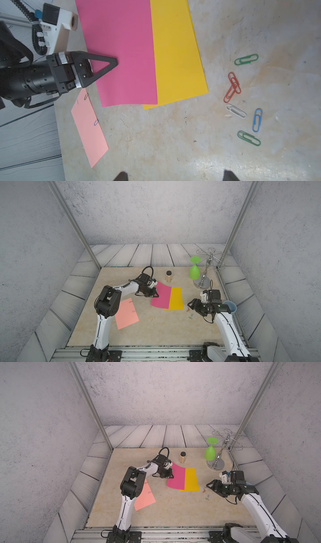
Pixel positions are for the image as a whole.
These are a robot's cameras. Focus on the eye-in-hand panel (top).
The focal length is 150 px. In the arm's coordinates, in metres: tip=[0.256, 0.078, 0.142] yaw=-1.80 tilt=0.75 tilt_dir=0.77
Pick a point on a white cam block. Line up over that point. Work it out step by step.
White cam block: pixel (60, 23)
Spot straight below the gripper: (239, 123)
Gap right in the image ≈ -0.269 m
Gap up in the image ≈ 0.138 m
Image right, in the arm's axes = (cos(yaw), sin(yaw)) = (cos(-1.80), sin(-1.80)) = (-0.227, -0.974)
Image up, in the arm's axes = (-sin(yaw), cos(yaw)) = (0.974, -0.227)
Move = gap right × image right + gap up × image up = -0.269 × (-0.227, -0.974) + 0.138 × (0.974, -0.227) = (0.195, 0.231) m
New position = tip + move = (0.256, 0.078) + (0.195, 0.231) = (0.451, 0.309) m
Length of the move = √(0.195² + 0.231²) = 0.302 m
Lined up before moving (within 0.02 m)? 0.302 ≥ 0.02, so no
